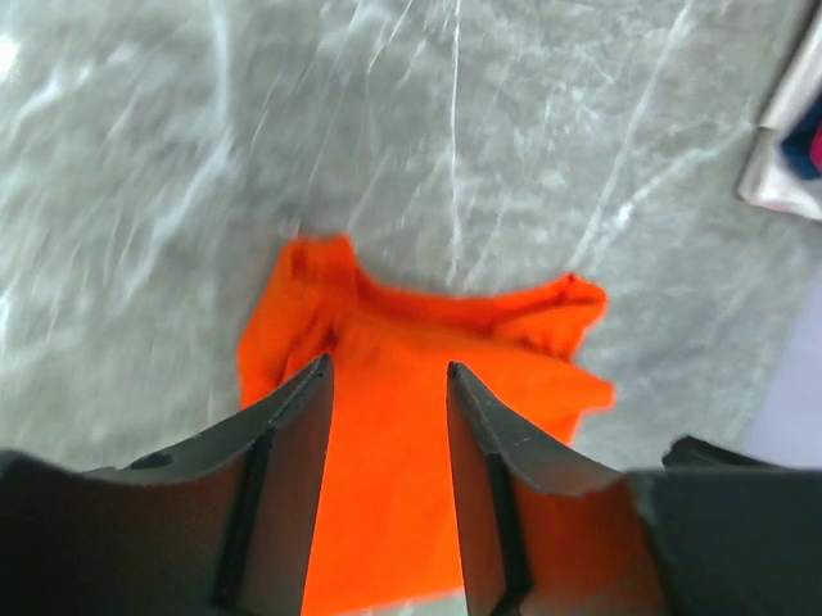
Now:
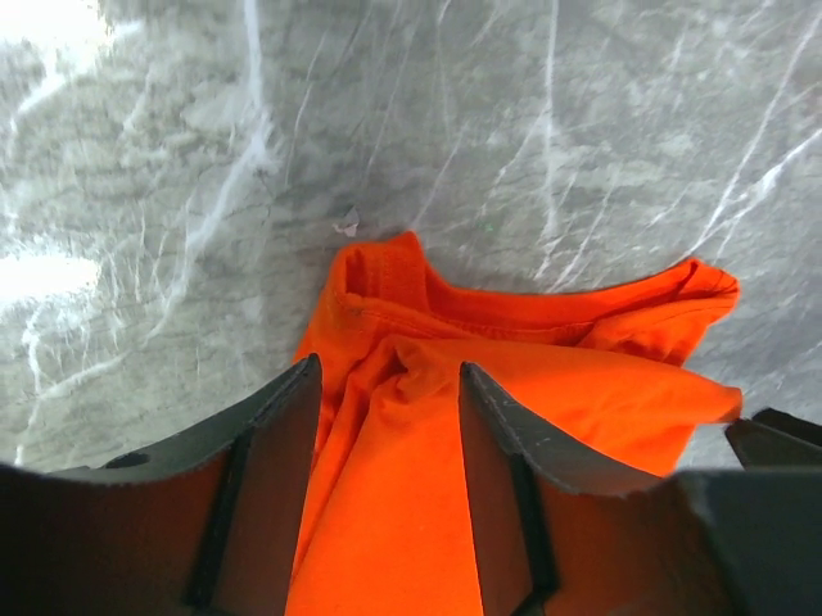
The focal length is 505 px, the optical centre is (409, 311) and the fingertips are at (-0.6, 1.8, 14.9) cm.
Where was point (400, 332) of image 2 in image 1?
[337, 322]
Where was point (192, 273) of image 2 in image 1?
[155, 262]
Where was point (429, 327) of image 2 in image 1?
[361, 319]
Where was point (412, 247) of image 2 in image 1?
[346, 248]
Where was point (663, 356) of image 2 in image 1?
[552, 353]
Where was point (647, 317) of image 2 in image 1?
[538, 321]
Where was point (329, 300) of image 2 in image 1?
[276, 291]
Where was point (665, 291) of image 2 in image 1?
[551, 300]
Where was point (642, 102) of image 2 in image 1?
[524, 145]
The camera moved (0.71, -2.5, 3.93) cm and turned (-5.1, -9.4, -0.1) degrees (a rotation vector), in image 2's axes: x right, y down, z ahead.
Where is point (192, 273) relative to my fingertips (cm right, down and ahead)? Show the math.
Same point in image 1: (155, 262)
Lens distortion: small
With the camera's turn undone = (155, 262) rotated by (5.1, 9.4, 0.1) degrees = (249, 220)
Parallax in x = 249 − 192 = 57 px
Pixels from centre = 249 − 409 = -160 px
Depth = (focal length × move right − pixels from centre × move ahead) ÷ parallax = (505 × 0.71 − (-160) × 3.93) ÷ 57 = (358.55 − (-628.8)) ÷ 57 = 987.35 ÷ 57 = 17.3 cm
Right of the camera = (x − centre x) × depth ÷ focal length = (192 − 409) × 17.3 ÷ 505 = -7.4 cm
Down from the camera = (y − centre y) × depth ÷ focal length = (273 − 311) × 17.3 ÷ 505 = -1.3 cm
Offset = (right, down, depth) − fingertips = (-7.4, -1.3, 17.3) − (-0.6, 1.8, 14.9) = (-6.8, -3.1, 2.4) cm
Is that point where the fingertips would close? no
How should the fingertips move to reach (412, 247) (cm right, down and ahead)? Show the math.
Same point in image 1: (346, 248)
Lens distortion: small
With the camera's turn undone = (346, 248) rotated by (5.1, 9.4, 0.1) degrees = (429, 202)
Parallax in y = 202 − 247 = -45 px
Pixels from centre = 202 − 311 = -109 px
Depth = (focal length × move down − pixels from centre × move ahead) ÷ parallax = (505 × (-2.5) − (-109) × 3.93) ÷ (-45) = (-1262.5 − (-428.37)) ÷ (-45) = -834.13 ÷ (-45) = 18.5 cm
Right of the camera = (x − centre x) × depth ÷ focal length = (412 − 409) × 18.5 ÷ 505 = 0.1 cm
Down from the camera = (y − centre y) × depth ÷ focal length = (247 − 311) × 18.5 ÷ 505 = -2.3 cm
Offset = (right, down, depth) − fingertips = (0.1, -2.3, 18.5) − (-0.6, 1.8, 14.9) = (0.7, -4.1, 3.6) cm
Is that point where the fingertips would close? no
